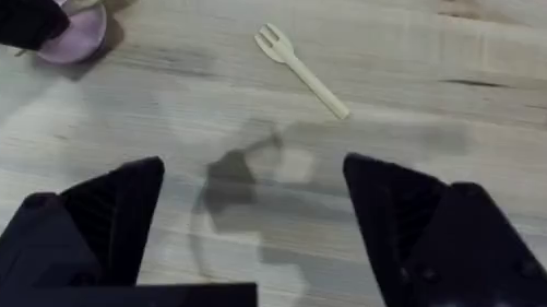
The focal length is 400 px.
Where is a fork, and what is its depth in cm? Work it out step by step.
Position in the image: (273, 42)
Edges: (260, 29), (346, 115)
Apparent span = sqrt((346 - 260)**2 + (115 - 29)**2) = 122 px
Actual span ~ 11.1 cm
Distance from the camera = focal length * actual span / apparent span = 400 * 11.1 / 122 = 36.4 cm
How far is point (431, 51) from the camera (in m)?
0.366
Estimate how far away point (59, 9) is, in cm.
29.9
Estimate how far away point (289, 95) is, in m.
0.370
